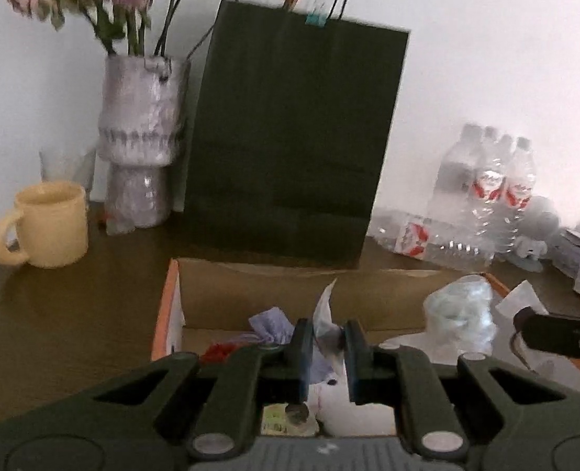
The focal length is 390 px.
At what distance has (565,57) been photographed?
1.766ft

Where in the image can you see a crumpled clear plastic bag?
(463,313)

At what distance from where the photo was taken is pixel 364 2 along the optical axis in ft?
1.716

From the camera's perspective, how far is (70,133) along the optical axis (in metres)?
0.596

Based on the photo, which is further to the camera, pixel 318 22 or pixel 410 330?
pixel 318 22

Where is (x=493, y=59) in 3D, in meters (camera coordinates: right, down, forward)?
(0.341, -0.303, 0.551)

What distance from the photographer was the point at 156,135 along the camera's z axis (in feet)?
1.623

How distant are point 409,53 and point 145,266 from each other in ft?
1.637

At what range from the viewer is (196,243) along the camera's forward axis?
20.96 inches

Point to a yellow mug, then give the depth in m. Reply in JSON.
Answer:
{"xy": [43, 225], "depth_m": 0.383}

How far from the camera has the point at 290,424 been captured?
22.5 cm

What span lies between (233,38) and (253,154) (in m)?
0.155

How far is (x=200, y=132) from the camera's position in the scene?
48.3cm

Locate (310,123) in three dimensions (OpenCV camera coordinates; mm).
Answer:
(25, -144, 489)

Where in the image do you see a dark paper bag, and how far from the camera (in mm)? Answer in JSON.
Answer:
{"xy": [295, 134], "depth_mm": 494}

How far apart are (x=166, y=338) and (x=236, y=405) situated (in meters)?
0.184

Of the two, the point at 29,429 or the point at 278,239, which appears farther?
the point at 278,239

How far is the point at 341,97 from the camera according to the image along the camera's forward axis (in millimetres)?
477

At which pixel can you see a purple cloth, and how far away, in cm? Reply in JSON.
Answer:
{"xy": [269, 324], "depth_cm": 31.4}

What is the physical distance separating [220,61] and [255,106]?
76 mm

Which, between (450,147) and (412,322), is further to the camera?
(450,147)
